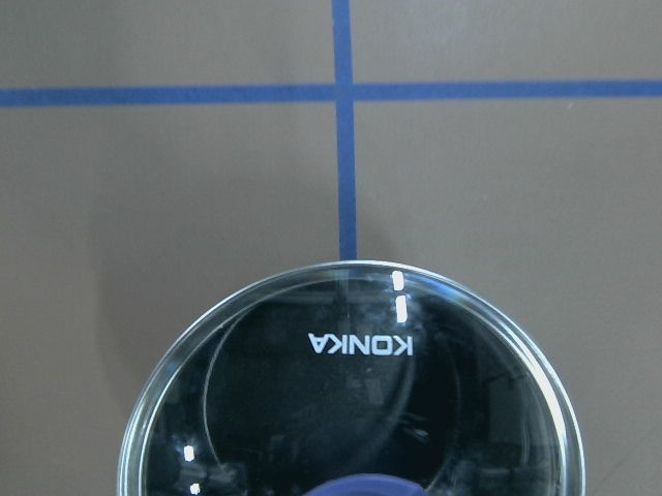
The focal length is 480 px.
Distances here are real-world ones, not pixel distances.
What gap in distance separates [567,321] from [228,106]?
0.787ft

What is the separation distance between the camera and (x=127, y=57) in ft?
0.890

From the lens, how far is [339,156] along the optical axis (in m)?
0.281

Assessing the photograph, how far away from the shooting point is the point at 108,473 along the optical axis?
28.3cm

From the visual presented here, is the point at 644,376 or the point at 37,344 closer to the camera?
the point at 37,344

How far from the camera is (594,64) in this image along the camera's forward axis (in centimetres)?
28.5

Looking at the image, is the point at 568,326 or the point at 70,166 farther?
the point at 568,326

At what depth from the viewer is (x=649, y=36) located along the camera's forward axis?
0.936 feet

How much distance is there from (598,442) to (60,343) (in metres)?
0.331

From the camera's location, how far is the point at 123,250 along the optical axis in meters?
0.277

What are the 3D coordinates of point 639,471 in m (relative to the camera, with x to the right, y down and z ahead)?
(0.195, 0.140, 0.301)

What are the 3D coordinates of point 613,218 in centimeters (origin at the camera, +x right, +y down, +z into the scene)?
(17.2, -1.9, 29.1)

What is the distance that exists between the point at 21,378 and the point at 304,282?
18.6 cm

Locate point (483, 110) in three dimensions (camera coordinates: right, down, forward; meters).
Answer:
(0.090, -0.083, 0.283)

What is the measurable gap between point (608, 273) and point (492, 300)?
74 mm

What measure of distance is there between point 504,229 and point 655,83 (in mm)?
127

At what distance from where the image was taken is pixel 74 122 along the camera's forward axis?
0.892 feet

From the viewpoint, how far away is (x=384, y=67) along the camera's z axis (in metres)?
0.279

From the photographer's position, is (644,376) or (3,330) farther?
(644,376)

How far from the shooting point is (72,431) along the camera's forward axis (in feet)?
0.921

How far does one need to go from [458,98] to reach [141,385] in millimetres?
252
